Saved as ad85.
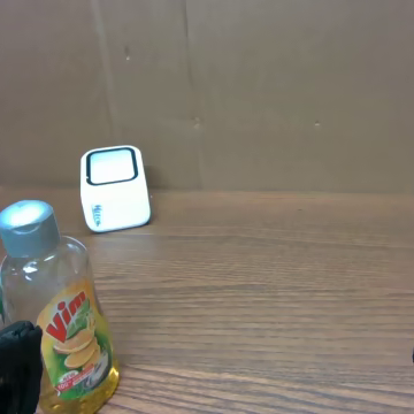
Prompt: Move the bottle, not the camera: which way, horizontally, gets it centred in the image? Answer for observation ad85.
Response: right

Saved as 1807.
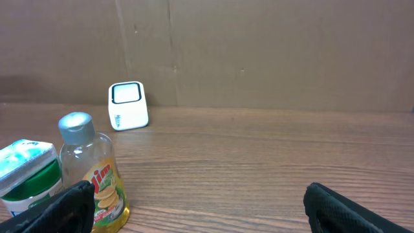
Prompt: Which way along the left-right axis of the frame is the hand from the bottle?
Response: right

